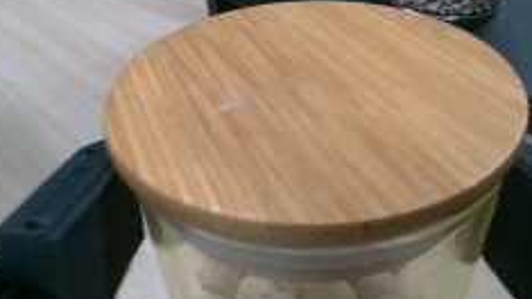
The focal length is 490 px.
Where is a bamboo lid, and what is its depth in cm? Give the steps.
Pixel: (315, 121)
Endpoints: (107, 124), (526, 124)
Span in pixels = 526 - 107 = 419 px
Physical span: about 6.3 cm
Depth = focal length * physical span / span in pixels = 490 * 6.3 / 419 = 7.4 cm
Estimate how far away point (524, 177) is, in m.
0.08
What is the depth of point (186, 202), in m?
0.06
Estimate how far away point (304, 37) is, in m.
0.10
